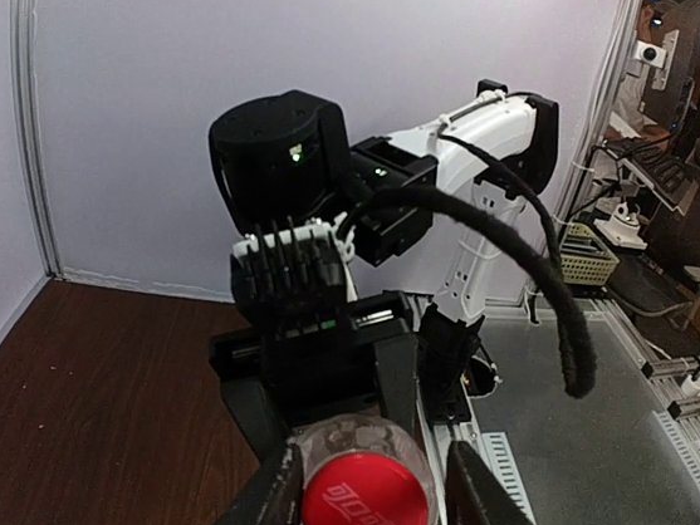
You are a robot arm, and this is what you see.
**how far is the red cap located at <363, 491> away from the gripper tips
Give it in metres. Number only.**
0.017

